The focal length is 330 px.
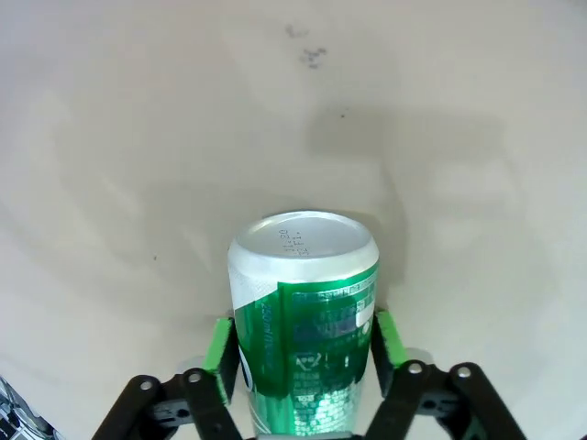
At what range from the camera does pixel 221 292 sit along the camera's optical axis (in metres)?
0.15

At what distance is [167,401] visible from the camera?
0.09m

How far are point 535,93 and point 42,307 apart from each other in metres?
0.29

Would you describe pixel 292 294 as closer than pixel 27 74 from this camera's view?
Yes

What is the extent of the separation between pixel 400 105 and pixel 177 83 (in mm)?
87

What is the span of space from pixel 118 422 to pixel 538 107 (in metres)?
0.19

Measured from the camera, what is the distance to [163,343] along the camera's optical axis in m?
0.17

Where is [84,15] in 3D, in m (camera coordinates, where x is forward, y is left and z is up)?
(0.110, 0.099, 0.098)

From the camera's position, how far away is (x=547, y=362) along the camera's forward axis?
14.8 centimetres

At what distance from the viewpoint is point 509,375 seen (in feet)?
0.50

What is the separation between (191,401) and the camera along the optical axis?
0.278 ft

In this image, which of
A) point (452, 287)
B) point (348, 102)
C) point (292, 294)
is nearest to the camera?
point (292, 294)

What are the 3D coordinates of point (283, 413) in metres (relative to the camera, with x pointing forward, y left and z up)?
(0.110, 0.005, -0.069)

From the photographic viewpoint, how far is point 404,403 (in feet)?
0.26

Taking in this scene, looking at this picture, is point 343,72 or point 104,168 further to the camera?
point 104,168

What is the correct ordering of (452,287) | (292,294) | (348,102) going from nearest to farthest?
(292,294), (348,102), (452,287)

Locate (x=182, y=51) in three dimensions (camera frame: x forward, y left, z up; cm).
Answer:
(11.5, 4.6, 7.0)

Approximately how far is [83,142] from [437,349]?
0.653 ft

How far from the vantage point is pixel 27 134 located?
0.13m

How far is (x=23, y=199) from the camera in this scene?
14.5 cm

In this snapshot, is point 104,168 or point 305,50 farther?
point 104,168

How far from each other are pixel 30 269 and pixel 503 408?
0.806 feet
